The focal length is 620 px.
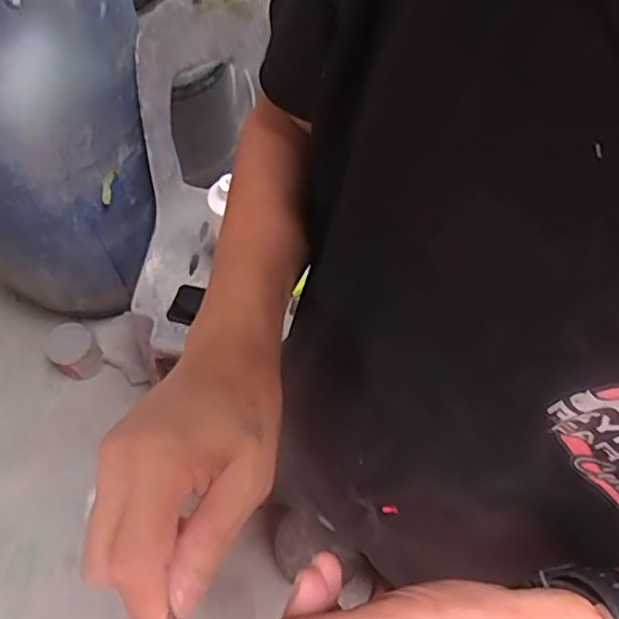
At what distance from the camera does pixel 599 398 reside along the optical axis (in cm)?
23.2

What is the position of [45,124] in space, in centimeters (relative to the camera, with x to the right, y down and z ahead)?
(-40.4, -28.4, 94.8)

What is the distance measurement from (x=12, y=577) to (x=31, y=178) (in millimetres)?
816

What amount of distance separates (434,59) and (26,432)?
139.8 centimetres

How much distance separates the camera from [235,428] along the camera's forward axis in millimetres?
271

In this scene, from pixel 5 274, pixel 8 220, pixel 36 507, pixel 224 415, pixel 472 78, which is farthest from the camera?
pixel 36 507

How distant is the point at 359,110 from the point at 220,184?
70.5cm

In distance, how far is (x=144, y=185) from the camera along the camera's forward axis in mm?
1177

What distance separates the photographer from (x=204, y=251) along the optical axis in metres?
1.186

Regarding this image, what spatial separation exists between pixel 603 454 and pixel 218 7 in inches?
36.85

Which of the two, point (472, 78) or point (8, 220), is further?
point (8, 220)

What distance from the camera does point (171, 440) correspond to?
253 mm

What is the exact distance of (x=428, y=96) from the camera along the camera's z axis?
0.837 ft

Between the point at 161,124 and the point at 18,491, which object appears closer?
the point at 161,124

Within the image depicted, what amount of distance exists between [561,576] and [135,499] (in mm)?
190

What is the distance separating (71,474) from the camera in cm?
136.4

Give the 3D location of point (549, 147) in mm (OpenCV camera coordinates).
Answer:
(87, -59, 225)

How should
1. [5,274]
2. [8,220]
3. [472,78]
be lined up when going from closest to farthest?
[472,78] < [8,220] < [5,274]

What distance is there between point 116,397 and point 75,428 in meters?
0.111

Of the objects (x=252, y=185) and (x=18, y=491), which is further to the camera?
(x=18, y=491)

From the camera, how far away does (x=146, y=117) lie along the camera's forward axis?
1060 mm

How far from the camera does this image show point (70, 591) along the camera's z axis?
1.255m

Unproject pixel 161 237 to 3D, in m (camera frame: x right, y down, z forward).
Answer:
(-0.279, -0.136, 1.170)
